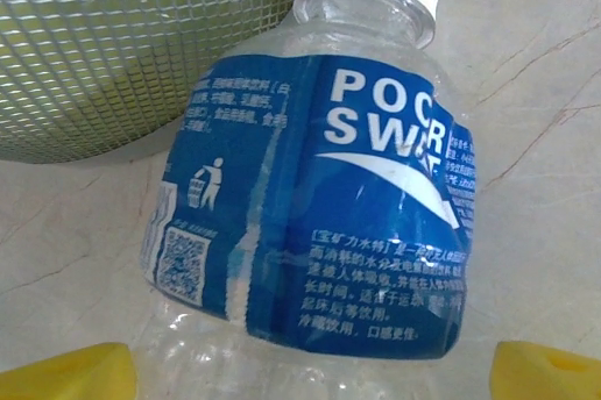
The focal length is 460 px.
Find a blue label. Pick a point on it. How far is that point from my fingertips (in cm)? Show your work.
Where the fingertips would meet: at (311, 367), depth ≈ 9.3 cm
Blue label: at (310, 222), depth ≈ 6.9 cm
Ahead = object depth - fingertip depth = 6.9 - 9.3 = -2.4 cm
Right of the fingertips ≈ 0.0 cm
Down from the fingertips ≈ -3.1 cm
Straight-line distance = sqrt(ahead^2 + right^2 + down^2) = sqrt((-2.4)^2 + 0.0^2 + (-3.1)^2) = 3.9 cm
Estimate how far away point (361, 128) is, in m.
0.072
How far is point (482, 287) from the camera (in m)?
0.116
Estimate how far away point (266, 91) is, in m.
0.076
